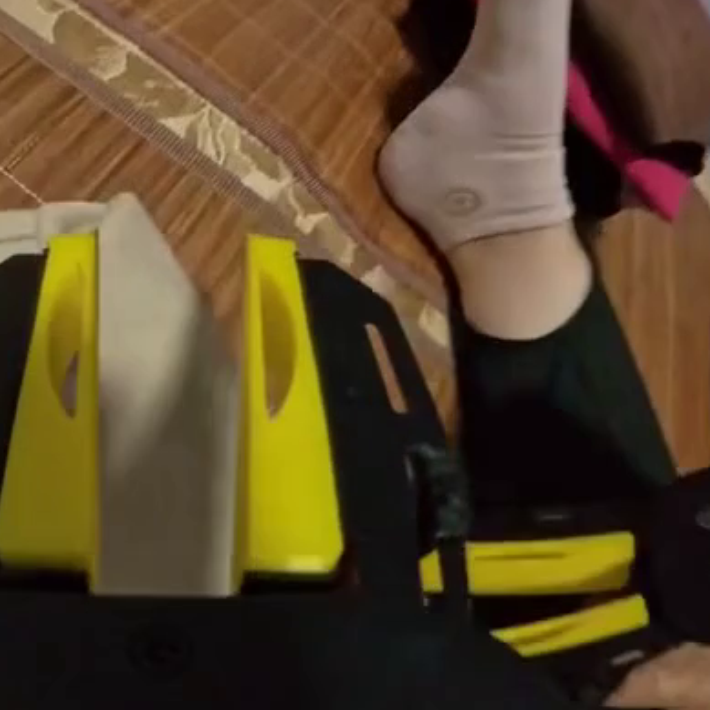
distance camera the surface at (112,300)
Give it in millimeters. Around 179 mm
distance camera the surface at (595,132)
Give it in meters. Around 0.340 m
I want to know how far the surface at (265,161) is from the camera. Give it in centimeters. Around 26.9 cm
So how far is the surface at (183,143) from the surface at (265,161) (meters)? Around 0.049 m
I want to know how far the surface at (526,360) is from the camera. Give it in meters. Around 0.300 m
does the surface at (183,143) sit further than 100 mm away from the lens Yes
